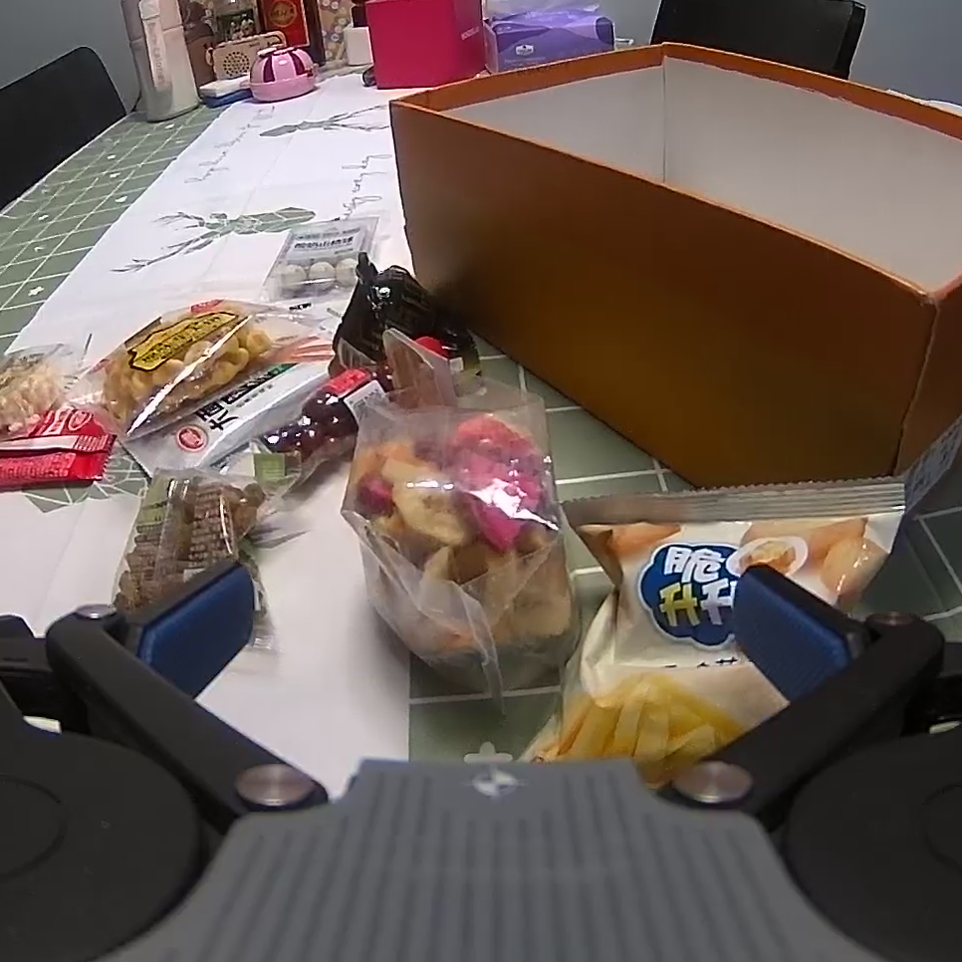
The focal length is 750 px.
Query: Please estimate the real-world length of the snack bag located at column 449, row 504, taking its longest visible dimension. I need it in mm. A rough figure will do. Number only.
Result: 111
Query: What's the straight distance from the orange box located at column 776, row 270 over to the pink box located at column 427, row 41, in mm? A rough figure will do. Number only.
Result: 752
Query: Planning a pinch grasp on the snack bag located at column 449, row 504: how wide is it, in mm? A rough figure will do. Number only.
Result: 60
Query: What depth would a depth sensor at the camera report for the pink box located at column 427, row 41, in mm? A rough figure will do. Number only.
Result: 832
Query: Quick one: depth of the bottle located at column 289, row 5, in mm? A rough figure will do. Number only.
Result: 1020
